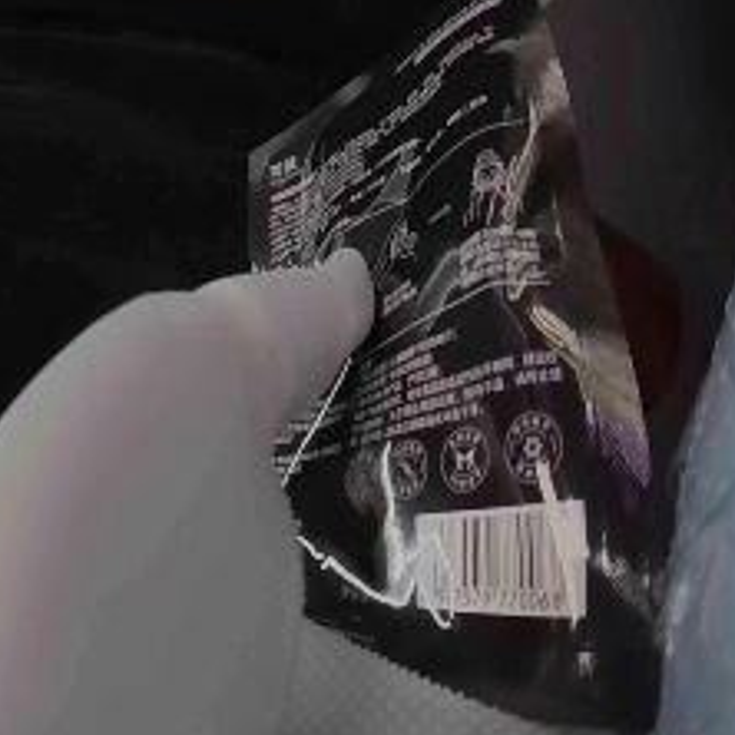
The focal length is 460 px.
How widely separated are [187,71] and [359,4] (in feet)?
1.322

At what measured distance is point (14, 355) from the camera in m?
0.524

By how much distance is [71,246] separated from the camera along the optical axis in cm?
64.3

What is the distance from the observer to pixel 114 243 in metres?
0.677

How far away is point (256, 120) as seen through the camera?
917 mm

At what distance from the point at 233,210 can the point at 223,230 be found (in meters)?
0.050

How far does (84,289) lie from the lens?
619 mm

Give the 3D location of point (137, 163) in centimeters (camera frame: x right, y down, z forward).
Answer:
(-43.8, -33.5, 77.6)

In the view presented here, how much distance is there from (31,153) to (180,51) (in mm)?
400

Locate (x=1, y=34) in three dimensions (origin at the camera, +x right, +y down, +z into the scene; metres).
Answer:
(-0.883, -0.733, 0.777)

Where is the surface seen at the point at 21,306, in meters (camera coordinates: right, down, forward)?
(-0.538, -0.087, 0.562)

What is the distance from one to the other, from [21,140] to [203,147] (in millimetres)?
401

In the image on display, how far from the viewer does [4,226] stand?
60.9cm

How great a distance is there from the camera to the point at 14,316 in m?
0.550

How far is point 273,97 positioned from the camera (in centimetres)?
92.1

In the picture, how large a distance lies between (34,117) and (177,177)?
15.06 inches

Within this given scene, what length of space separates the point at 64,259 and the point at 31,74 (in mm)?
550

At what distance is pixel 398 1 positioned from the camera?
86.5cm
